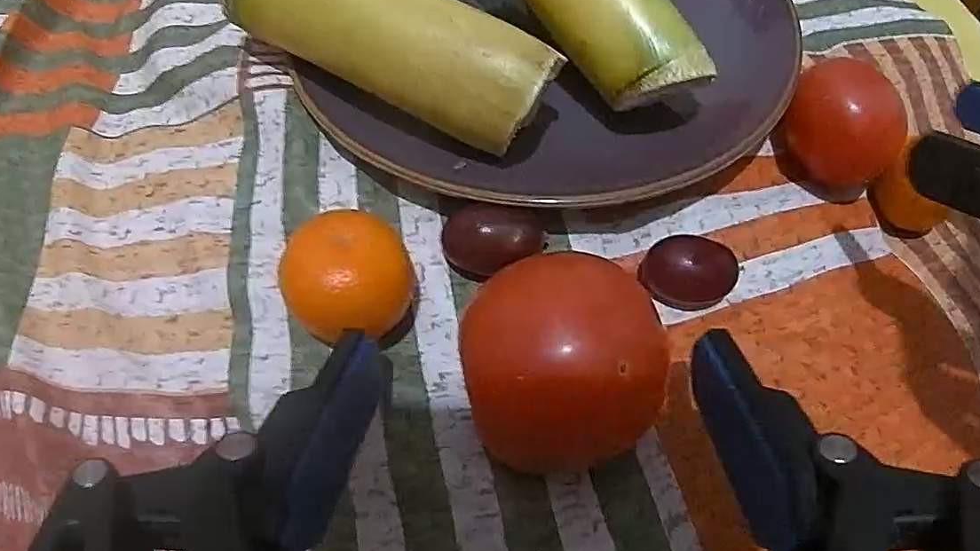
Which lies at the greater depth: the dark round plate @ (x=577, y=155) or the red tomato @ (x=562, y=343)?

dark round plate

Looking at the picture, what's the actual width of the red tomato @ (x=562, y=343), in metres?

0.041

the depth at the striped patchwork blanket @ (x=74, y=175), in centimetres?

14.4

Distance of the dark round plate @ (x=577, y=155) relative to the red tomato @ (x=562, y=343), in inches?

3.0

